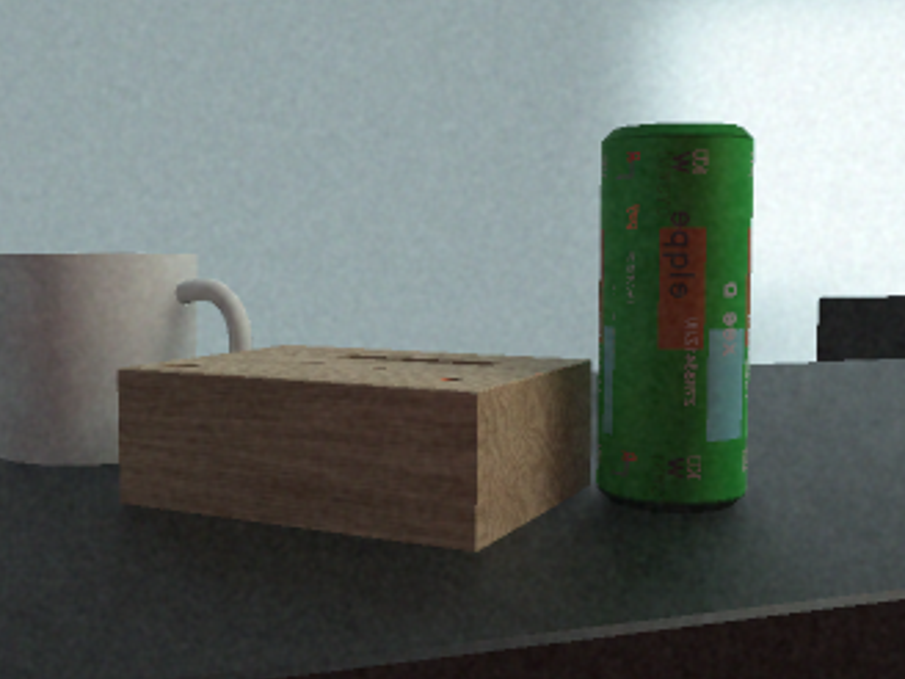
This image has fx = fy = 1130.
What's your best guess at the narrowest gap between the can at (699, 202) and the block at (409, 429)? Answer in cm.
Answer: 0.7 centimeters
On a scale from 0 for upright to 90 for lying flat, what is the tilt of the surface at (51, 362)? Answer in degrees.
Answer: 2 deg
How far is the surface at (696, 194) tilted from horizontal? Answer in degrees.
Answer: 90 deg
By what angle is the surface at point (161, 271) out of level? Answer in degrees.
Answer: 90 deg
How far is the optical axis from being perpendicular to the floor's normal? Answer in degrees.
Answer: 5 deg
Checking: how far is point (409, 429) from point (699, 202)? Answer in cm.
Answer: 12.6 centimeters
